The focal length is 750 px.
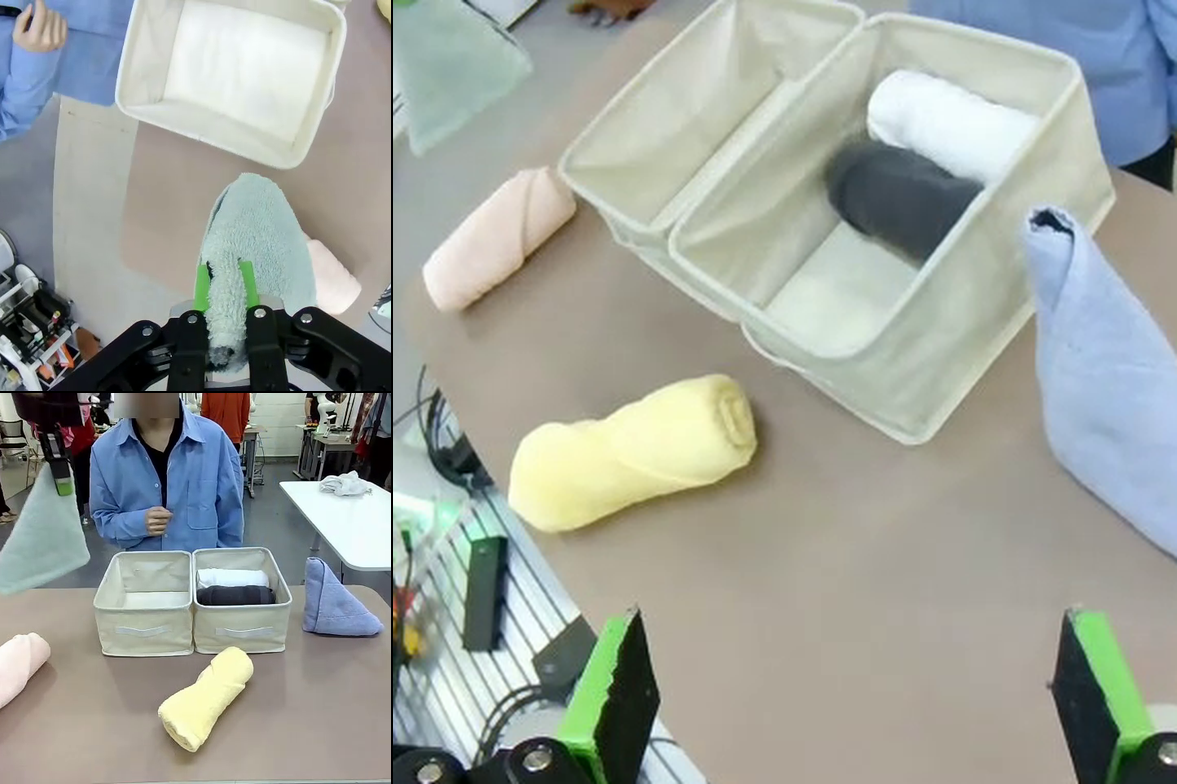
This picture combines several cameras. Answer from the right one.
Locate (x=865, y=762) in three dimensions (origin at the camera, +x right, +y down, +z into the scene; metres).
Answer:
(0.053, 0.256, 0.471)

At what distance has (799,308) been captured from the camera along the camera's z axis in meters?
0.662

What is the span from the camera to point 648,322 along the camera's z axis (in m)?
0.751

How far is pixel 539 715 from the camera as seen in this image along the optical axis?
765 millimetres

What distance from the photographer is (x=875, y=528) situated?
0.544 m

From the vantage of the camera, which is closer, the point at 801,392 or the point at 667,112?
the point at 801,392

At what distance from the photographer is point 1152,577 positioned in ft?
1.432

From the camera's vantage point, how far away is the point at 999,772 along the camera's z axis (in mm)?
428

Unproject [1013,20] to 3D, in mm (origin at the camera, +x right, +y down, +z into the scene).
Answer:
(225, -382, 671)

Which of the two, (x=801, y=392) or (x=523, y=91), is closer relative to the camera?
(x=801, y=392)

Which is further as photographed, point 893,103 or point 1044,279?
point 893,103

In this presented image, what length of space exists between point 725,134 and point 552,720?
2.243 ft

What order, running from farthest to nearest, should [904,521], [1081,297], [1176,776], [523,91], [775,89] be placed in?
[523,91] → [775,89] → [904,521] → [1081,297] → [1176,776]

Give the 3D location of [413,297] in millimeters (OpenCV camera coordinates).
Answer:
(-558, -145, 1021)

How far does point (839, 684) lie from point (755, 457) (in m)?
0.201

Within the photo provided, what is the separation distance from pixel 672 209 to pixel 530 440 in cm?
31.2

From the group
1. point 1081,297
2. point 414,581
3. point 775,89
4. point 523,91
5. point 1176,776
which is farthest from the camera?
point 523,91

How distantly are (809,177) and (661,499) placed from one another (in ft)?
1.015

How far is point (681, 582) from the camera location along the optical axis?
60.1cm

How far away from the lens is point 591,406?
0.737 m

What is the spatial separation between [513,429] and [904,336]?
0.497 metres

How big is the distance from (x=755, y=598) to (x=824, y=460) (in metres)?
0.121

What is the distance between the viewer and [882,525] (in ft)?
1.778
